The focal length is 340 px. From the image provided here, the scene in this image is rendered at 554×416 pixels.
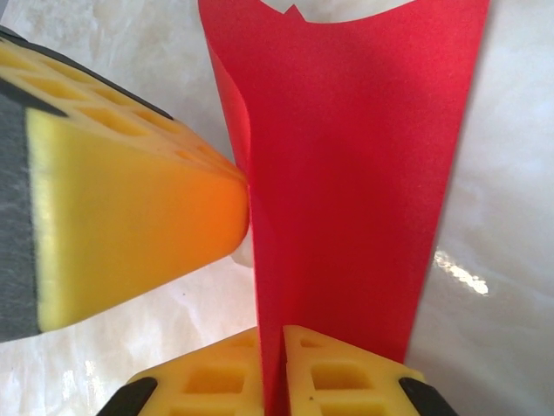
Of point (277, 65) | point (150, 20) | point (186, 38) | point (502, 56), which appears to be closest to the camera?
point (502, 56)

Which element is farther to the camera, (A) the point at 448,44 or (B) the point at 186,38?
(B) the point at 186,38

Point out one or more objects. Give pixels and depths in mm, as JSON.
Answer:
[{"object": "paper", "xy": [347, 172], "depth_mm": 96}]

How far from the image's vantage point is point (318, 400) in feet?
0.19

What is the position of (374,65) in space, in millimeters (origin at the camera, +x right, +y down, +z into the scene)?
(28, -40, 97)

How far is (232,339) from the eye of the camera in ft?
0.26

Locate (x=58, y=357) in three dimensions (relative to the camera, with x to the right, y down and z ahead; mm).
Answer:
(-113, 77, 175)

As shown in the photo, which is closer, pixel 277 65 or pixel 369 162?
pixel 369 162

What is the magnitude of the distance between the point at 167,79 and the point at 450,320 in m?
0.15

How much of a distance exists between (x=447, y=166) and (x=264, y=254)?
0.163 feet

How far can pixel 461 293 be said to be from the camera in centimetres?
7.7

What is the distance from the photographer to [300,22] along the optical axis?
0.11m

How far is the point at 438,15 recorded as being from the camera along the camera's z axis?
0.294ft

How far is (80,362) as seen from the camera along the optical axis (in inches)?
6.35

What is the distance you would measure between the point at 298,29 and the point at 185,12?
82mm

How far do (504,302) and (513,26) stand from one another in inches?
2.54

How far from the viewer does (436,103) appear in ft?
0.28

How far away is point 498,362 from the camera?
7.1 centimetres
